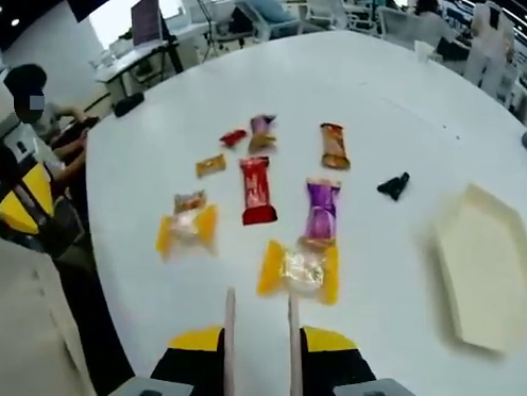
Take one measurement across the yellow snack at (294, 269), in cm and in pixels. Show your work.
Actual size ~ 6.7 cm
Opposite edges: (263, 266), (336, 275)
Size in pixels = sqrt((336 - 263)**2 + (275 - 266)**2) = 74 px
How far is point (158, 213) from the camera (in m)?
0.27
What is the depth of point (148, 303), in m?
0.21
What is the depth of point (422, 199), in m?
0.23
